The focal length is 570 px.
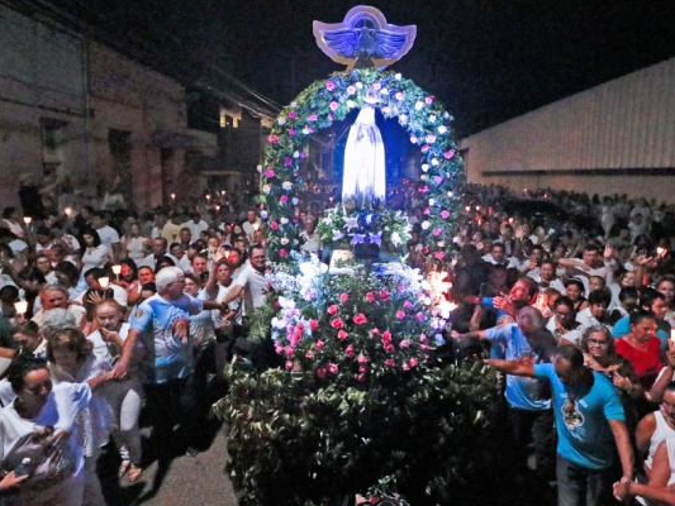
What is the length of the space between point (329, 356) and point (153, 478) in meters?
2.34

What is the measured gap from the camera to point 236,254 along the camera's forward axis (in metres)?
8.22

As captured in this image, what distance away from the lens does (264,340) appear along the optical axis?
6032mm

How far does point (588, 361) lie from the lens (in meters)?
4.48

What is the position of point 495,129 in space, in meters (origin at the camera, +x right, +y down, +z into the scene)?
(11.57, -9.02, 40.99)

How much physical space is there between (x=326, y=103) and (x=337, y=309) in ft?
8.14

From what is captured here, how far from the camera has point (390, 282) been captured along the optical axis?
17.3ft

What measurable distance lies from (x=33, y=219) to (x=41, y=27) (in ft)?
18.4

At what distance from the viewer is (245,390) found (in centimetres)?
480

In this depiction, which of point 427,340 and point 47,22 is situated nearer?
point 427,340

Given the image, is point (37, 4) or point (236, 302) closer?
point (236, 302)

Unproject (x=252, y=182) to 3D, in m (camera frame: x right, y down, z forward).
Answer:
(-5.70, -4.80, 39.78)

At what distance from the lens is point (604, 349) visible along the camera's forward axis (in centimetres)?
440

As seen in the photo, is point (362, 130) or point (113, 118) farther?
point (113, 118)

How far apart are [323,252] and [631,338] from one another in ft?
12.1

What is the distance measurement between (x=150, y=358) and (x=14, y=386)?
2135 millimetres

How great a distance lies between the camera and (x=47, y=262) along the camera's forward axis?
26.3ft

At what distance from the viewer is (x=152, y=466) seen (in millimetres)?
5948

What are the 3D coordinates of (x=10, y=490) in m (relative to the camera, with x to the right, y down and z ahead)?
(-1.92, 1.40, 3.61)

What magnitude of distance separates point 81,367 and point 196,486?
1732 mm

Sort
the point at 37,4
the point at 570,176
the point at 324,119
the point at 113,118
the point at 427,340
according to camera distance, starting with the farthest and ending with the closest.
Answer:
the point at 570,176 → the point at 113,118 → the point at 37,4 → the point at 324,119 → the point at 427,340

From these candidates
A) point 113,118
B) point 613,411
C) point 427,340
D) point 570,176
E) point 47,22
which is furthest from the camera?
point 570,176

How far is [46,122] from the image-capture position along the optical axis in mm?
16700
